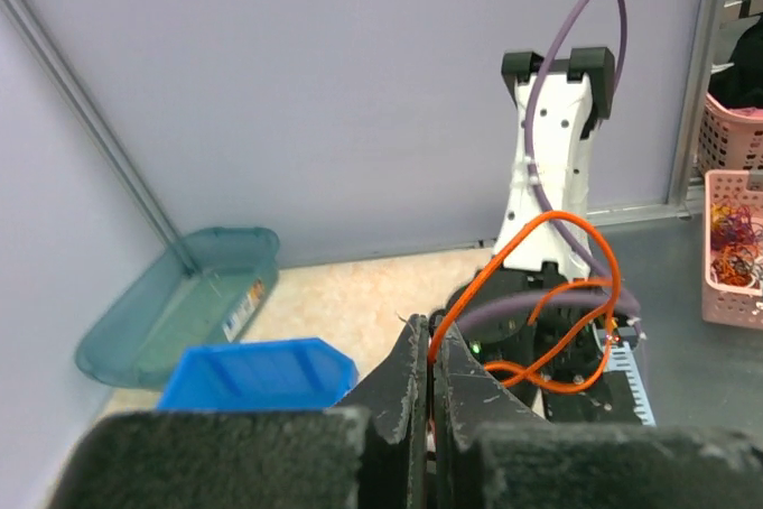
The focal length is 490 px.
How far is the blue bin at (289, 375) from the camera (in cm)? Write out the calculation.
True span ≈ 25.0 cm
Edges: (172, 376), (357, 373)
Span in pixels = √((357 - 172)² + (376 - 373)²) = 185 px
Depth = focal length · true span / span in pixels = 490 · 25.0 / 185 = 66.2 cm
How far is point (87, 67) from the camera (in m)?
0.796
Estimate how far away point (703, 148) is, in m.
0.895
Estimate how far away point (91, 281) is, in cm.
82.3
